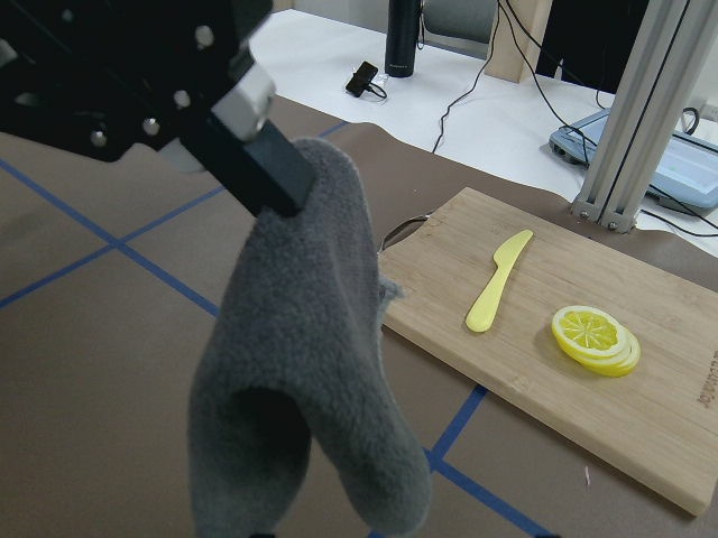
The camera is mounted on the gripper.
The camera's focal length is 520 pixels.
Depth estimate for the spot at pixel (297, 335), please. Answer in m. 0.164
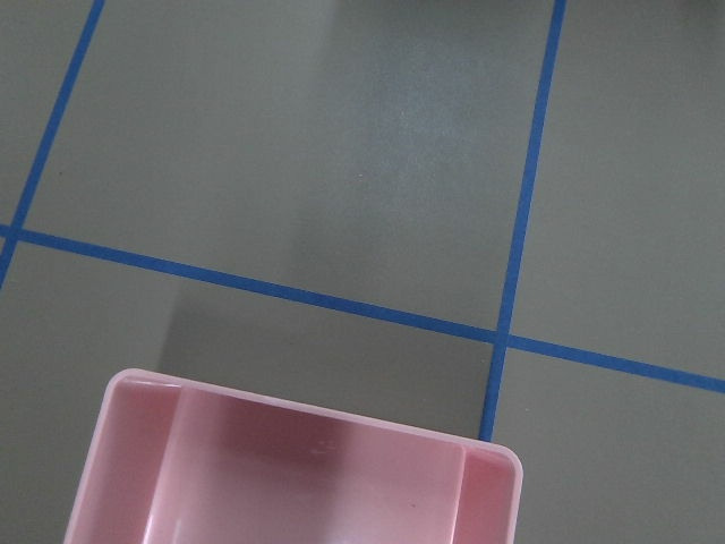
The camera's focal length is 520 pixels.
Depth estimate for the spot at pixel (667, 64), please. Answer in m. 0.456
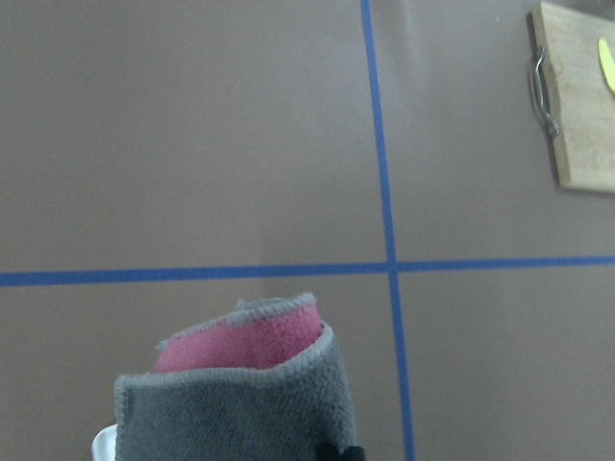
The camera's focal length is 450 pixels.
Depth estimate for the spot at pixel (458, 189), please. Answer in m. 0.524
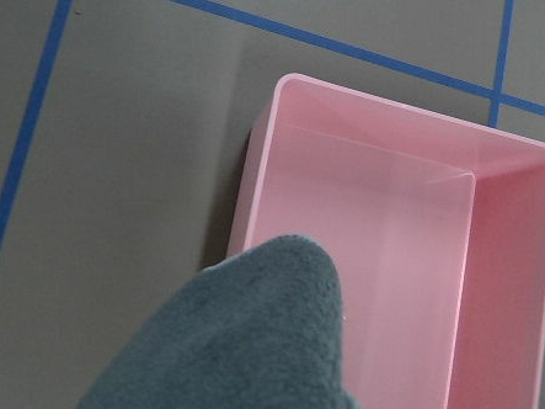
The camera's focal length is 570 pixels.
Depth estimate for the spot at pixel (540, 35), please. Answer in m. 0.575
